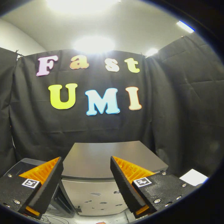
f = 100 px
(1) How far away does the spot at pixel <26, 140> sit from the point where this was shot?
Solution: 473 millimetres
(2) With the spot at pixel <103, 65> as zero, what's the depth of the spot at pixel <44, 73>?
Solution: -145 millimetres
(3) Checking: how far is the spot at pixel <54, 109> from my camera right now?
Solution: 600 millimetres
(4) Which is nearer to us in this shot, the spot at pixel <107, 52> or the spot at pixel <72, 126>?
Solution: the spot at pixel <72, 126>
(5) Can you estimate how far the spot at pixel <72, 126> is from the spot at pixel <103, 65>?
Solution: 579 millimetres
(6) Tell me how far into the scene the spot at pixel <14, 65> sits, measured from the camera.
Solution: 442 millimetres
